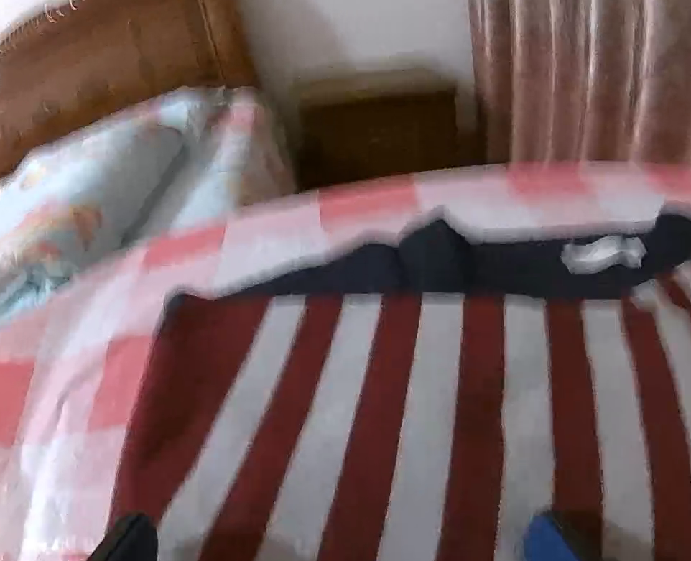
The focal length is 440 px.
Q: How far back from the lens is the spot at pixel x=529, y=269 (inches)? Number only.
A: 7.3
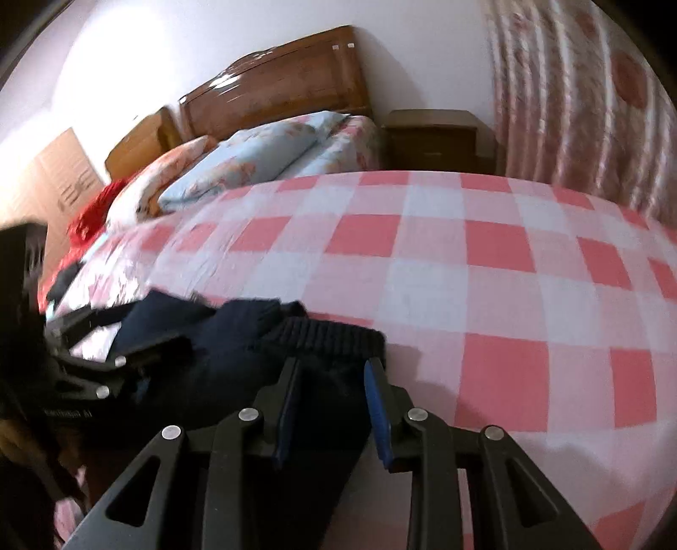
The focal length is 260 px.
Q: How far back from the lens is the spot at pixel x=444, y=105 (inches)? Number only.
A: 42.8
